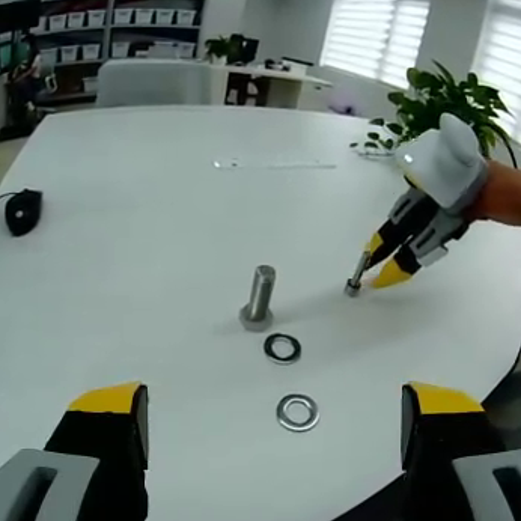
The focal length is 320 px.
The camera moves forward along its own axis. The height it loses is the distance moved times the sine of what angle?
38°.
